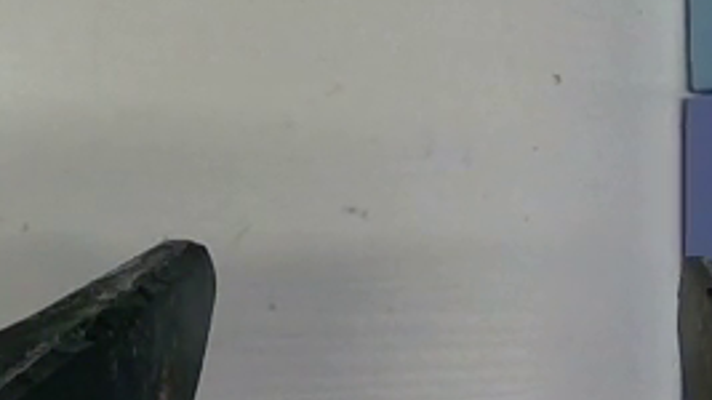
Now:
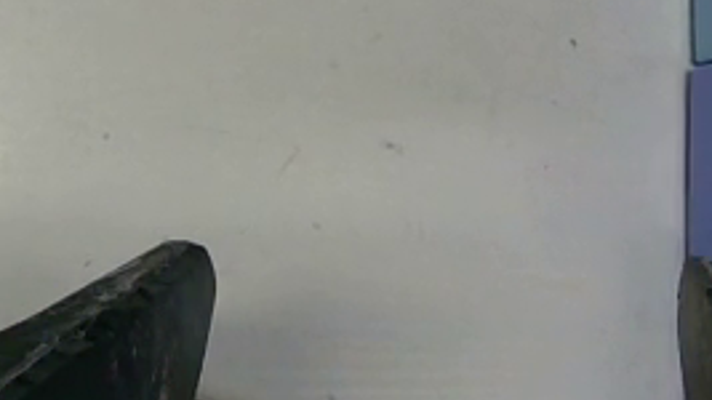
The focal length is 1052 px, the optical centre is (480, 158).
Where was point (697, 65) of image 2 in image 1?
[694, 93]
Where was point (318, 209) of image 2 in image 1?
[273, 287]
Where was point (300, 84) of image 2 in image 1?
[247, 149]
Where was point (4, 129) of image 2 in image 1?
out of view
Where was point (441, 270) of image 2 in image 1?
[413, 343]
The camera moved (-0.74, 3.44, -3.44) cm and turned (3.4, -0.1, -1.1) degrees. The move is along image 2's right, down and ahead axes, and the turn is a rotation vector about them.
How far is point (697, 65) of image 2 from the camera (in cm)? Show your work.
Same point in image 1: (694, 93)
Lens distortion: small
Without the rotation = (694, 93) rotated by (-3.4, 0.1, 1.1) degrees = (696, 160)
Disparity in y = 160 − 65 = 95 px
Pixels from centre = 160 − 158 = 2 px
Depth = (focal length × move down − pixels from centre × move ahead) / disparity = (1052 × 3.44 − 2 × (-3.44)) / 95 = (3618.88 − (-6.88)) / 95 = 3625.76 / 95 = 38.2 cm
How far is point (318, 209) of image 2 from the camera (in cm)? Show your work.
Same point in image 1: (273, 287)
Lens distortion: small
Without the rotation = (273, 287) rotated by (-3.4, 0.1, 1.1) degrees = (270, 347)
Disparity in y = 347 − 209 = 138 px
Pixels from centre = 347 − 158 = 189 px
Depth = (focal length × move down − pixels from centre × move ahead) / disparity = (1052 × 3.44 − 189 × (-3.44)) / 138 = (3618.88 − (-650.16)) / 138 = 4269.04 / 138 = 30.9 cm
